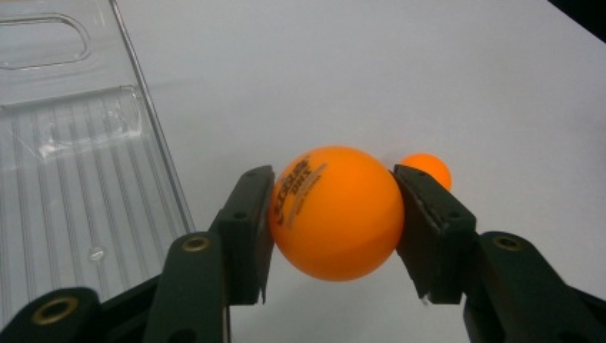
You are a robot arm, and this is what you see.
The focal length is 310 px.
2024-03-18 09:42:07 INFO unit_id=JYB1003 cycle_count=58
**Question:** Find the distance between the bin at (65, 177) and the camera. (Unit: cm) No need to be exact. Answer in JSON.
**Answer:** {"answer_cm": 19}

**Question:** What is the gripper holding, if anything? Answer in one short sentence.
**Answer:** It is holding an orange ball with dark printing on it.

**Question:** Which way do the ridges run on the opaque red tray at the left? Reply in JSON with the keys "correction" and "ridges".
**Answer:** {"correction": "The tray at the left is clear, not opaque red.", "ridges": "roughly up and down the photo"}

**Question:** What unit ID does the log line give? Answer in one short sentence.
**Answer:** The unit ID is JYB1003.

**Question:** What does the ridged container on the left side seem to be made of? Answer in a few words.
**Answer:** Clear, see-through plastic.

